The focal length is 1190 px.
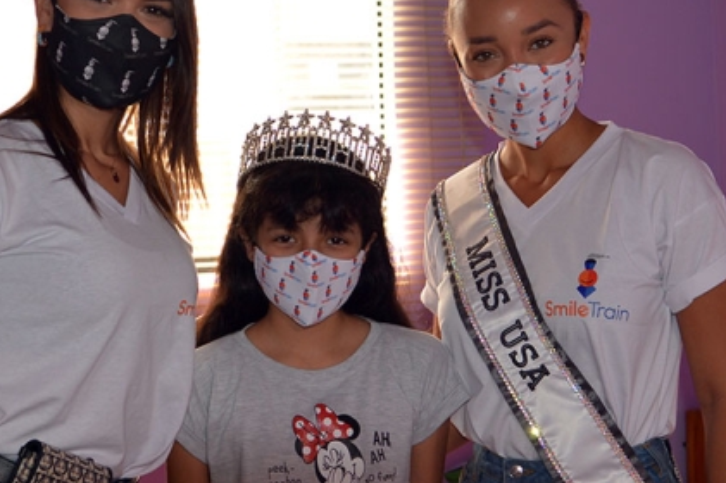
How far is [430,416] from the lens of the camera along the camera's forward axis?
5.74ft

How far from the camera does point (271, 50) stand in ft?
12.3

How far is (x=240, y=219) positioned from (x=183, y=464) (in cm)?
38

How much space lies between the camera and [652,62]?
13.0 feet

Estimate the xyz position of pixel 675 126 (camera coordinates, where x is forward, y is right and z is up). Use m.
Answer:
(3.98, 1.03, 0.38)

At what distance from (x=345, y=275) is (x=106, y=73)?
0.45m

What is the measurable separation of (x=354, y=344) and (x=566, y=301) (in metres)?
0.35

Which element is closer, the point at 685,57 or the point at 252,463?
the point at 252,463

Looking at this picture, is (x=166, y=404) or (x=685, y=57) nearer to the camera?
(x=166, y=404)

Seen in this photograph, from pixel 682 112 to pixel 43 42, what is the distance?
2.80m

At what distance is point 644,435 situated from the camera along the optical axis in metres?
1.63

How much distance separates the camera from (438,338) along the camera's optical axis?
6.23 feet

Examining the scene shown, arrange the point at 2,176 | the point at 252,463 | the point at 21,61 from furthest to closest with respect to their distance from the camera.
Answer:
1. the point at 21,61
2. the point at 252,463
3. the point at 2,176

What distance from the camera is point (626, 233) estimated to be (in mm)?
1609

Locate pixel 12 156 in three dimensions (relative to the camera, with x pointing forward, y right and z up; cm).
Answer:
(145, -43, 10)

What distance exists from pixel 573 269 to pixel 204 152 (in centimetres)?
218

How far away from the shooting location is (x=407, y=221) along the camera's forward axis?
3.79m

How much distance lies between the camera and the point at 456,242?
1838mm

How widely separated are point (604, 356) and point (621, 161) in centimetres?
27

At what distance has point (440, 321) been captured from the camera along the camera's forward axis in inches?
74.1

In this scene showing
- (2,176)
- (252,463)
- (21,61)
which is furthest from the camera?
(21,61)

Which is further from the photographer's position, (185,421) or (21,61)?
(21,61)

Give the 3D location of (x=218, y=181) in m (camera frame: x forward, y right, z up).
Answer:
(3.63, -0.44, 0.18)
